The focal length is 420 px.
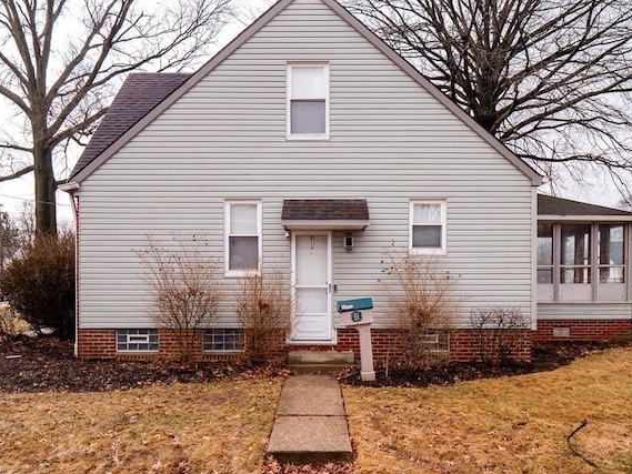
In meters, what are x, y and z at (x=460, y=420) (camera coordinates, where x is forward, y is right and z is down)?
(5.57, 1.87, 2.37)

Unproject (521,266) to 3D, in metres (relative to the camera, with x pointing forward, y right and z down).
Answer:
(8.61, 4.13, 0.60)

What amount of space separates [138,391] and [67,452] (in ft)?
6.89

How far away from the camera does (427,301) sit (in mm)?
8148

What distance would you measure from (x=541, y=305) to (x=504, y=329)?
3.24 meters

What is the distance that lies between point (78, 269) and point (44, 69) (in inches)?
511

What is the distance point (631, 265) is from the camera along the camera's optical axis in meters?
11.3

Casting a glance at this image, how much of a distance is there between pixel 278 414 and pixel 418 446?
5.97ft

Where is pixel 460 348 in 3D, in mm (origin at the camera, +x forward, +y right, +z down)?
(8590, 2888, 2221)

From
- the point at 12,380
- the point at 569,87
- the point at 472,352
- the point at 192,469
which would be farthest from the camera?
the point at 569,87

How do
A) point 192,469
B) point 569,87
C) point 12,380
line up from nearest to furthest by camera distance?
point 192,469
point 12,380
point 569,87

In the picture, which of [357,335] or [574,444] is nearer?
[574,444]

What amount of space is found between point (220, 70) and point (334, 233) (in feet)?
13.3

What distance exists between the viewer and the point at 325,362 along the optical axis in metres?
7.97

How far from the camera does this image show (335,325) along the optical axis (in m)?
8.53

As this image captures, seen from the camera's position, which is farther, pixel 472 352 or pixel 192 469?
pixel 472 352

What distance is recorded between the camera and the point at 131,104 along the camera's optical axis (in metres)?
10.6

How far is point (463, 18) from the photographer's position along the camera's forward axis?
48.8 feet

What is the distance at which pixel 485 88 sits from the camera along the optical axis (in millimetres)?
15146

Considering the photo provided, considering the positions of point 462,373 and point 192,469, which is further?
point 462,373

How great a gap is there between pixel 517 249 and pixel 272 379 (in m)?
5.43

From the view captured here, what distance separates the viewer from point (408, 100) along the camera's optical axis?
28.0 feet

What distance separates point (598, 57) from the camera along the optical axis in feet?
44.0
